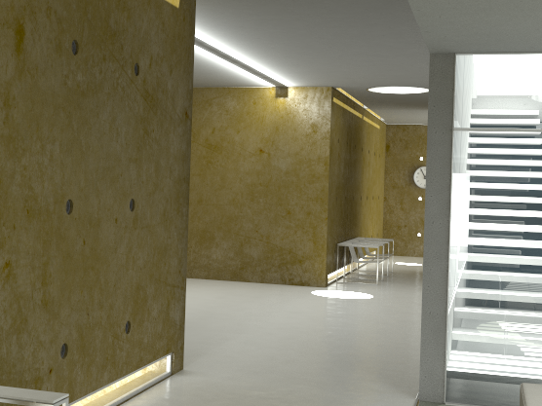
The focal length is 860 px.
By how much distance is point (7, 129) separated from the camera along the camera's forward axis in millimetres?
4583

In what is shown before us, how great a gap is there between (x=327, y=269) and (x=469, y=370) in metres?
7.65

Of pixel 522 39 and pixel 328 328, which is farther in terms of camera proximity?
pixel 328 328

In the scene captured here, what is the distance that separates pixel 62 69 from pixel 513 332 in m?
3.87

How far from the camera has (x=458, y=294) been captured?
6764 millimetres

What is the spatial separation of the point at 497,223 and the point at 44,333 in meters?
3.51

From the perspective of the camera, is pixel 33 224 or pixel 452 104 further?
pixel 452 104

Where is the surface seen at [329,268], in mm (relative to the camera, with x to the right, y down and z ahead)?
(959, 1086, 14553)

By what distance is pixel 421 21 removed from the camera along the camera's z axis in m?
5.53

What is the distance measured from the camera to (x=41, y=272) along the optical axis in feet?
16.5

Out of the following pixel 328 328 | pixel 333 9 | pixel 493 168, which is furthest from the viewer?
pixel 328 328

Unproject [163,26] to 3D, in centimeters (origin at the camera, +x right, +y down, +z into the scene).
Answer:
(-85, -140, 676)

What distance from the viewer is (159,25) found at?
6.68 meters

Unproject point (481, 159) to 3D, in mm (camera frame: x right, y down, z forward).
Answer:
(1599, -337, 6714)

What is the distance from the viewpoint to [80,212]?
18.0 feet

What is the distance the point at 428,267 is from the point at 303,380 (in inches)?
58.1

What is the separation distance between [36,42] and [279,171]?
970cm

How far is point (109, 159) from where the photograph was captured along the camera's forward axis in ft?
19.3

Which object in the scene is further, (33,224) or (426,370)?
(426,370)

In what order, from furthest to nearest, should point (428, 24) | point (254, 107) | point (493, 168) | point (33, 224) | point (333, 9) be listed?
point (254, 107) > point (333, 9) > point (493, 168) > point (428, 24) > point (33, 224)

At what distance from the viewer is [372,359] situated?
839 centimetres

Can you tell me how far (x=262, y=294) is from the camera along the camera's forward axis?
42.7ft

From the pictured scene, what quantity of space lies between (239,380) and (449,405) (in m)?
1.70
